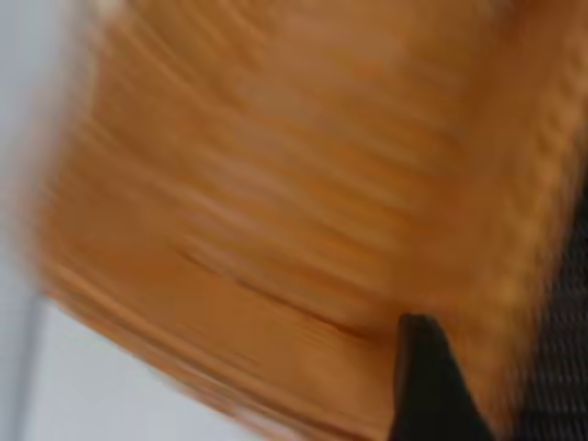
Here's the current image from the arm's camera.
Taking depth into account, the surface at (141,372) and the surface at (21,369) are 4.2 inches apart.
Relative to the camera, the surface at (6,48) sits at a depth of 17.1 inches.
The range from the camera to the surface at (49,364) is 19.0 inches.
